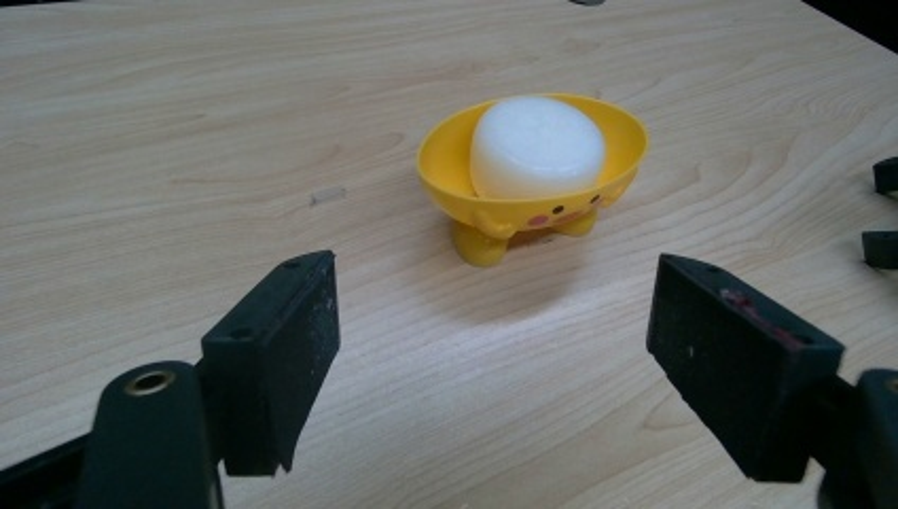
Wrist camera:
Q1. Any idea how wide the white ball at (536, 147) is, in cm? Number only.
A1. 6.3

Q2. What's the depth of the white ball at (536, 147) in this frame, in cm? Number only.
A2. 21.3

